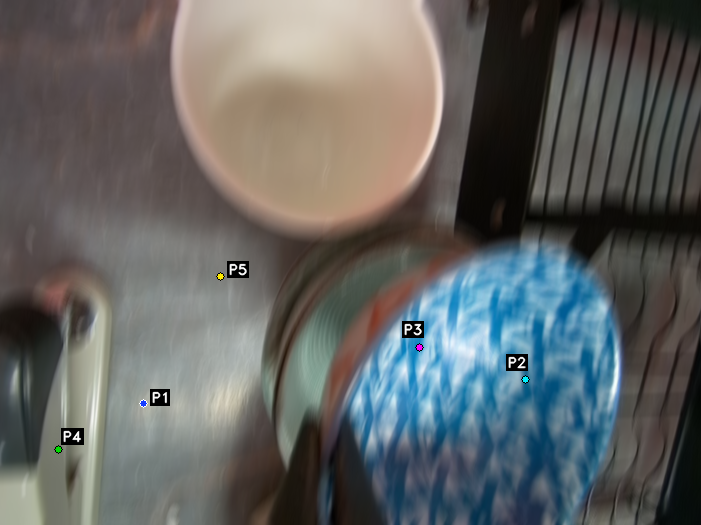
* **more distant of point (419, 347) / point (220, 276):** point (220, 276)
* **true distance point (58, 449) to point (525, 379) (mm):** 222
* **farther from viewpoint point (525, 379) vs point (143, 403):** point (143, 403)
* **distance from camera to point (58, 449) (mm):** 132
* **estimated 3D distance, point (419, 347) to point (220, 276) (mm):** 122
